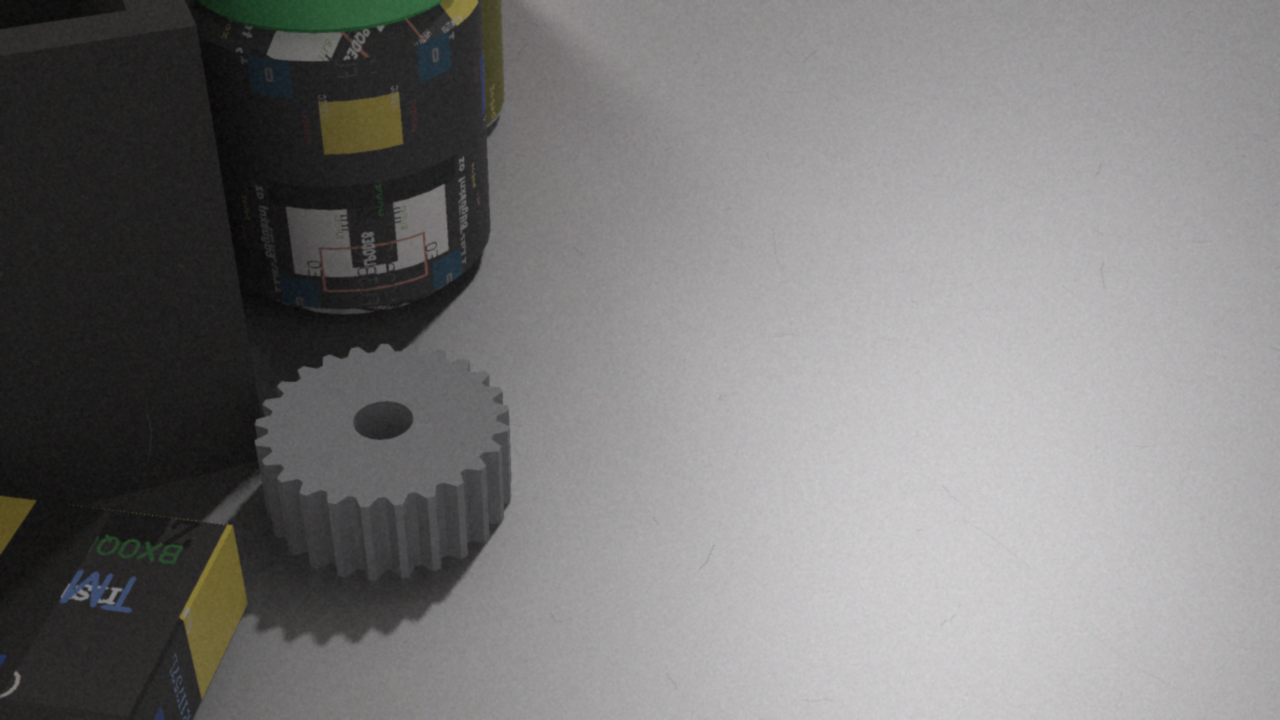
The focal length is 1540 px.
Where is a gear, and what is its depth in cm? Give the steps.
Pixel: (387, 482)
Edges: (259, 466), (510, 456)
Size in the image = √((510 - 259)² + (466 - 456)²) = 251 px
Real size ≈ 5.9 cm
Depth = focal length × real size / size in the image = 1540 × 5.9 / 251 = 36.2 cm
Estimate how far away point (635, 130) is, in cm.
53.1
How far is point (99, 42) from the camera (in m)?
0.314
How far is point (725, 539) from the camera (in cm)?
37.5
